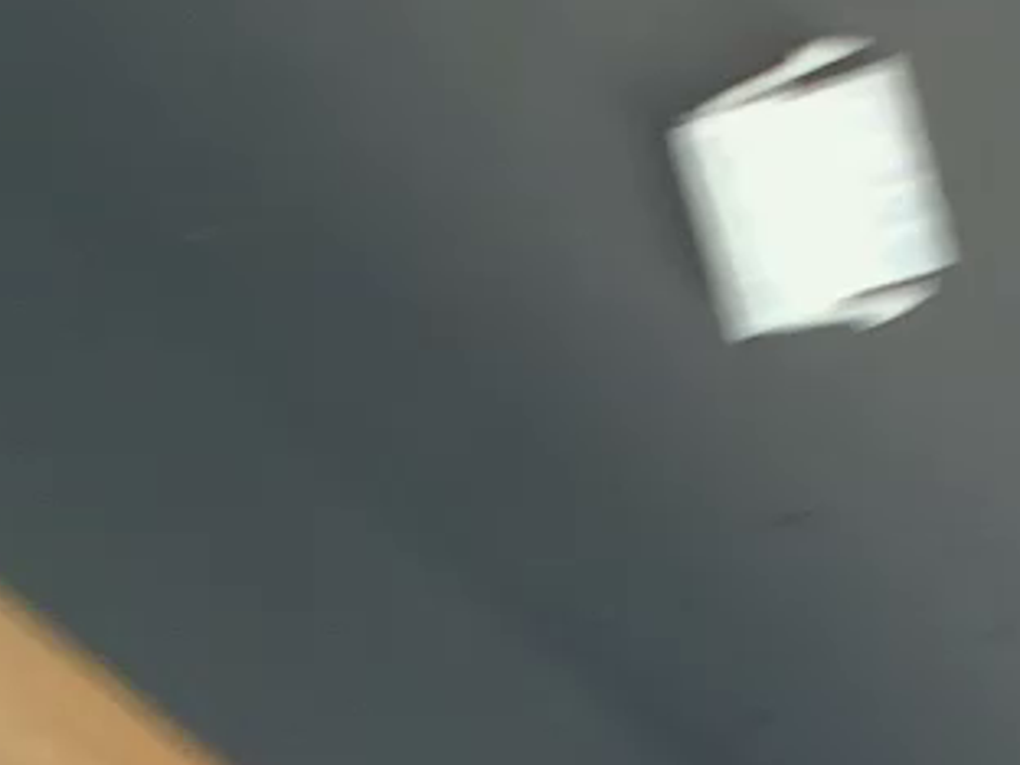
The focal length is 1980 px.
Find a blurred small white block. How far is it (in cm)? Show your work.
Location: (809, 194)
Opposite edges: (778, 68), (853, 325)
Apparent size = √((853 − 778)² + (325 − 68)²) = 268 px
True size ≈ 3.0 cm
Distance from the camera = focal length × true size ÷ apparent size = 1980 × 3.0 ÷ 268 = 22.2 cm
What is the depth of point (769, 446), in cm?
23.7
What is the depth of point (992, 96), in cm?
22.4
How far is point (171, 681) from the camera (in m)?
0.24
